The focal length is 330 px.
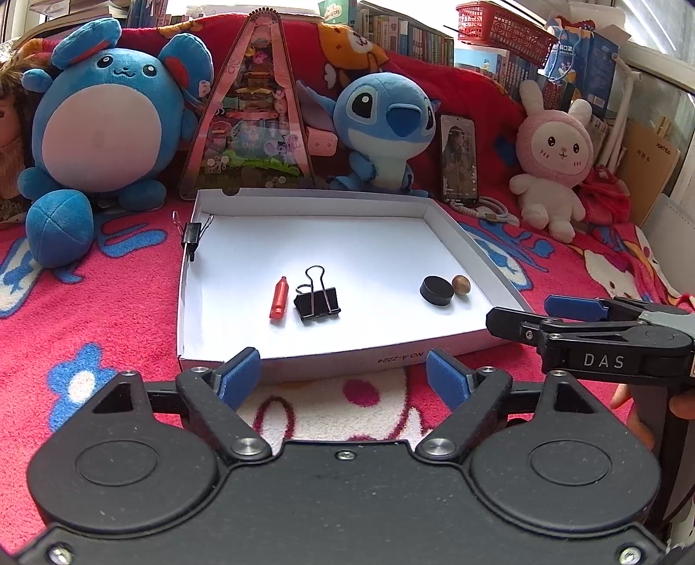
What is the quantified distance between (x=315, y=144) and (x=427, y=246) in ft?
0.65

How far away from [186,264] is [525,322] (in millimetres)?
243

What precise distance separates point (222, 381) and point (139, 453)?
2.03 inches

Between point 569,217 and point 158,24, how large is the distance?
77.4cm

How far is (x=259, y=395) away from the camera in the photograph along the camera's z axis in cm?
19.4

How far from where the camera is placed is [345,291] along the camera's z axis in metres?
0.29

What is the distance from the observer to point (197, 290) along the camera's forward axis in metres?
0.24

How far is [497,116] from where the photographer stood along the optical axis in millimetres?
511

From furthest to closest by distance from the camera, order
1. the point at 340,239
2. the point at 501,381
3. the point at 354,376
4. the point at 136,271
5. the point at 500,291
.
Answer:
the point at 340,239 → the point at 500,291 → the point at 136,271 → the point at 354,376 → the point at 501,381

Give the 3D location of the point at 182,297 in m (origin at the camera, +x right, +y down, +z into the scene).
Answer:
(-0.113, 0.016, 0.204)

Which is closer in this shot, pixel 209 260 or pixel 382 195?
pixel 209 260

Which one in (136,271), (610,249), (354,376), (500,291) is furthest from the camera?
(610,249)

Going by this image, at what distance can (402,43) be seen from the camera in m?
0.47

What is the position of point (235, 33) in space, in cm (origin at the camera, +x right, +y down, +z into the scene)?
(-15.1, -33.0, 33.5)

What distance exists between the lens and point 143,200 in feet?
1.06

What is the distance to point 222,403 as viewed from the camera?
76 mm

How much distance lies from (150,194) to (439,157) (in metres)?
0.45

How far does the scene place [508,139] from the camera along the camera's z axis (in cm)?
55.1

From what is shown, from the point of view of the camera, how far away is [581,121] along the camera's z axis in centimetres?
47.5

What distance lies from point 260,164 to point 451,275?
0.26 meters

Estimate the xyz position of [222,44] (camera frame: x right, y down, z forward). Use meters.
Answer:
(-0.167, -0.310, 0.336)

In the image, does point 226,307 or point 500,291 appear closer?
point 226,307

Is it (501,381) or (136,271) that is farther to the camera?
(136,271)
